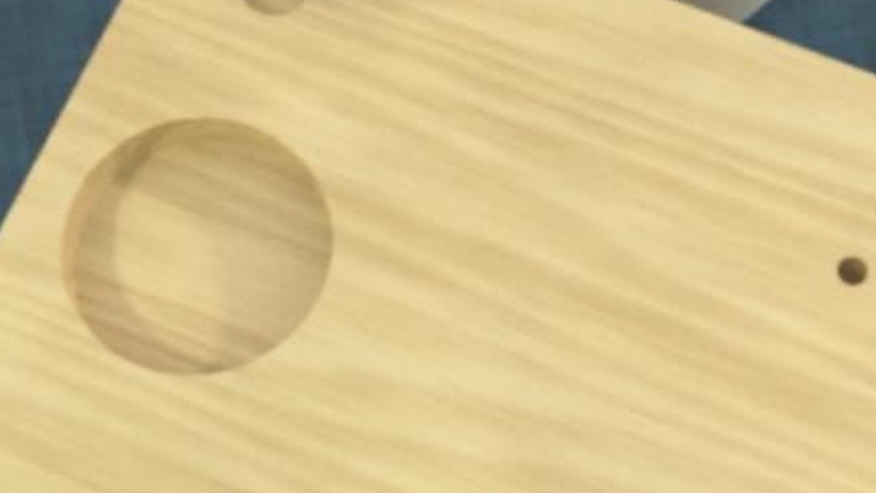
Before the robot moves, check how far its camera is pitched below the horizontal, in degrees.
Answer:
approximately 71°
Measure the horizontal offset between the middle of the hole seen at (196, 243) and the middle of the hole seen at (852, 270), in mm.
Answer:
approximately 101 mm
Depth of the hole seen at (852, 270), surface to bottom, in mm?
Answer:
approximately 6 mm
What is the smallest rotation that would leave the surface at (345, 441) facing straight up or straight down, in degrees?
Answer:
approximately 0°
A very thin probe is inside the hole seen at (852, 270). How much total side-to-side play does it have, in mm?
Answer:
approximately 5 mm
